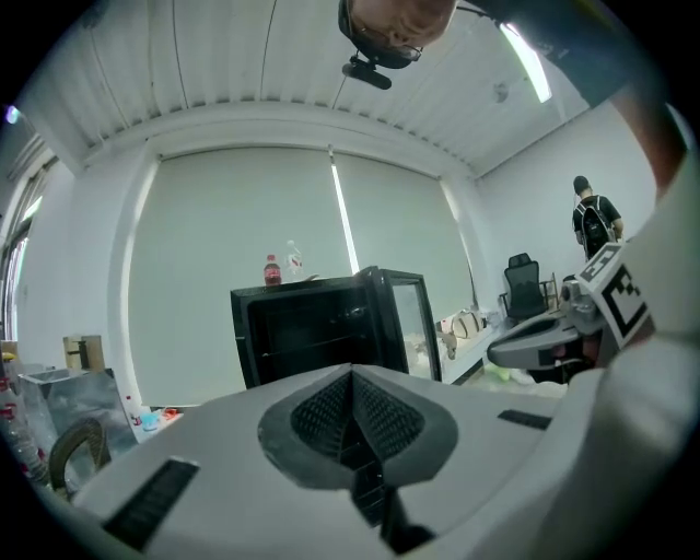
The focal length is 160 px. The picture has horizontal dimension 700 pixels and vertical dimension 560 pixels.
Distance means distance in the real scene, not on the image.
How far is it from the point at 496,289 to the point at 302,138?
3.02m

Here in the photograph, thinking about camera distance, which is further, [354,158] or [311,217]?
[354,158]

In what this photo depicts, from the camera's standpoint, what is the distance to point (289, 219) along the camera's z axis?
4.055 feet

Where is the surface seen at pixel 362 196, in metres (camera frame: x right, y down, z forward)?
(0.139, -0.867, 1.552)

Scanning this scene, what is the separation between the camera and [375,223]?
5.050 feet

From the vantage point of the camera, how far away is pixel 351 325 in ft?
1.76

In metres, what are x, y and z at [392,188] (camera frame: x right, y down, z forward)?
(0.506, -1.092, 1.745)

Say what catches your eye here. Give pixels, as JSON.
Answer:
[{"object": "fridge", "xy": [328, 328]}]

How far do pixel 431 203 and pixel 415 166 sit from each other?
1.906ft

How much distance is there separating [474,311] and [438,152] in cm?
236.3

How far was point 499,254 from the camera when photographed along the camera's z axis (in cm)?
213.9

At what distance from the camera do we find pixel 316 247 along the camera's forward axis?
1277mm

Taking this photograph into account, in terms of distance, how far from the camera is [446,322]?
1669 millimetres

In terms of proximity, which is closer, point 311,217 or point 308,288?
point 308,288

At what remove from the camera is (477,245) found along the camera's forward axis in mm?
1928

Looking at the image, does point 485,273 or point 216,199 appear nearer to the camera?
point 216,199

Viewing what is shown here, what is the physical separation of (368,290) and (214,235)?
1.22 m

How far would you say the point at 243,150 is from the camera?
46.44 inches
